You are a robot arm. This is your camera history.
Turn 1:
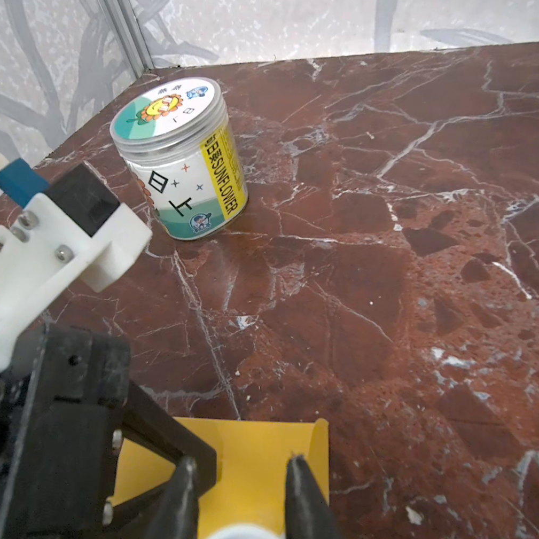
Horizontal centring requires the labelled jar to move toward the right.
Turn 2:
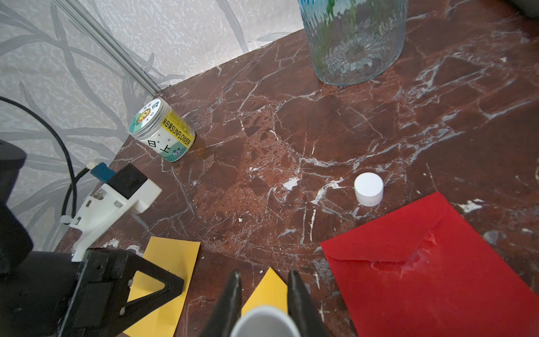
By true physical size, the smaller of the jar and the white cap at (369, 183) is the white cap.
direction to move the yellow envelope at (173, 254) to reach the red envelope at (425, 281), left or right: right
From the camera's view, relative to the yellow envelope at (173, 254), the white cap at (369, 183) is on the right.
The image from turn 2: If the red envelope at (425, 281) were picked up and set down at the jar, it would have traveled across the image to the left.
